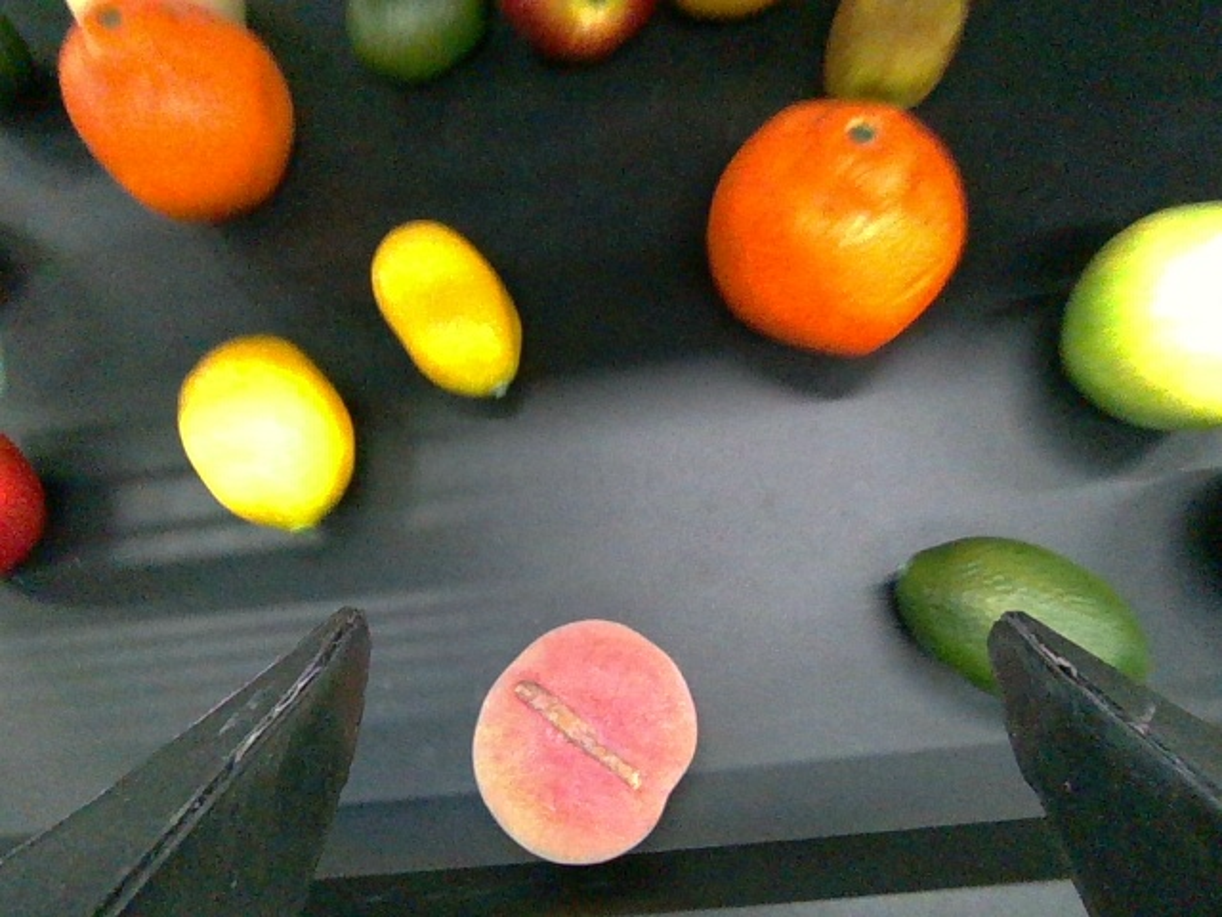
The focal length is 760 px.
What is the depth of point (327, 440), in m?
0.30
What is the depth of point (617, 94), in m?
0.37
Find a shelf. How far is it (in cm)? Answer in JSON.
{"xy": [745, 518], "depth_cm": 29.9}
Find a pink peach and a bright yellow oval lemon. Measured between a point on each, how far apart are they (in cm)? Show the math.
Pink peach: pixel (583, 738), depth ~ 25.1 cm
Bright yellow oval lemon: pixel (264, 430), depth ~ 28.4 cm
Difference across the image ~ 15.9 cm
Depth difference = 28.4 - 25.1 = 3.3 cm
Total distance = sqrt(difference across the image**2 + depth difference**2) = sqrt(15.9**2 + 3.3**2) = 16.2 cm
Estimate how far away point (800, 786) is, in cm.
26.7
